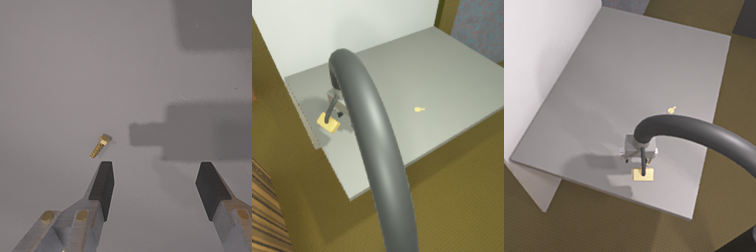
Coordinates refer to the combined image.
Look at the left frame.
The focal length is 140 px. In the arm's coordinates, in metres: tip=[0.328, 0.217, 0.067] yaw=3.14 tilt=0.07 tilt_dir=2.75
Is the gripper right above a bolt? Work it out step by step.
Bolt: pixel (103, 142)
Where the gripper would land: (148, 132)
Gap right in the image: about -0.044 m
Gap up in the image: about -0.004 m
Image right, in the arm's axes = (cos(yaw), sin(yaw)) = (cos(3.14), sin(3.14)) = (-1.000, 0.002)
Image up, in the arm's axes = (-sin(yaw), cos(yaw)) = (-0.002, -1.000)
Move = gap right * image right + gap up * image up = -0.044 * (-1.000, 0.002) + (-0.004) * (-0.002, -1.000) = (0.044, 0.004) m
Goal = tip + move = (0.328, 0.217) + (0.044, 0.004) = (0.372, 0.221) m
Distance to move = sqrt(0.044^2 + 0.004^2) = 0.044 m
Lined up (within 0.02 m)? 0.044 >= 0.02, so no
